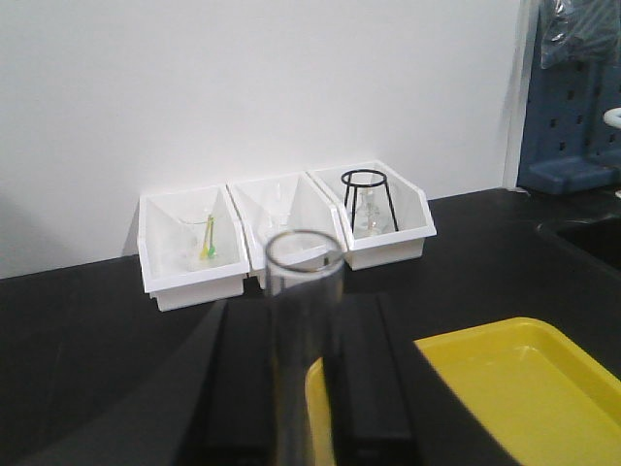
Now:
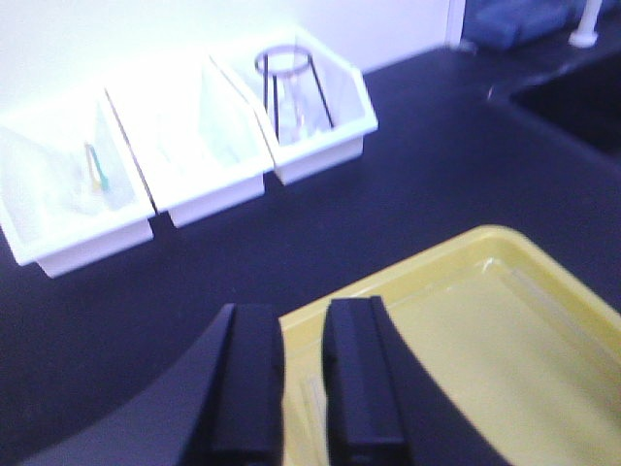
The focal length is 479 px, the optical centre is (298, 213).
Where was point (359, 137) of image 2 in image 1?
[420, 241]
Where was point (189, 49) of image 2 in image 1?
[293, 163]
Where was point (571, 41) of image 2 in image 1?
[617, 196]
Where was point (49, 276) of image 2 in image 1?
[161, 310]
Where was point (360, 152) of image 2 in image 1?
[420, 255]
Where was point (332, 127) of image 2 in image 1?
[397, 230]
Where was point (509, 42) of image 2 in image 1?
[559, 191]
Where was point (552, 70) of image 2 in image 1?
[597, 217]
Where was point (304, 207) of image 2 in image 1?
[368, 289]
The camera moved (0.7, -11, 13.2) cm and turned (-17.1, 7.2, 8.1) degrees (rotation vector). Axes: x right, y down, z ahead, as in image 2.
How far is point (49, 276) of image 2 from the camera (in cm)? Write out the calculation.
Same point in image 1: (161, 310)
Lens distortion: small
With the camera's turn undone = (161, 310) rotated by (17.1, -7.2, -8.1) degrees = (102, 190)
Parallax in y = 190 - 276 = -86 px
Pixels from centre = 190 - 213 = -23 px
Depth = (focal length · move down - pixels from centre · move ahead) / parallax = (479 · (-11) - (-23) · 13.2) / (-86) = (-5269 - (-303.6)) / (-86) = -4965.4 / (-86) = 57.7 cm
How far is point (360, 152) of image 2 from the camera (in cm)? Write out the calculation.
Same point in image 1: (420, 255)
Lens distortion: small
With the camera's turn undone = (420, 255) rotated by (17.1, -7.2, -8.1) degrees = (354, 98)
Parallax in y = 98 - 152 = -54 px
Pixels from centre = 98 - 213 = -115 px
Depth = (focal length · move down - pixels from centre · move ahead) / parallax = (479 · (-11) - (-115) · 13.2) / (-54) = (-5269 - (-1518)) / (-54) = -3751 / (-54) = 69.5 cm
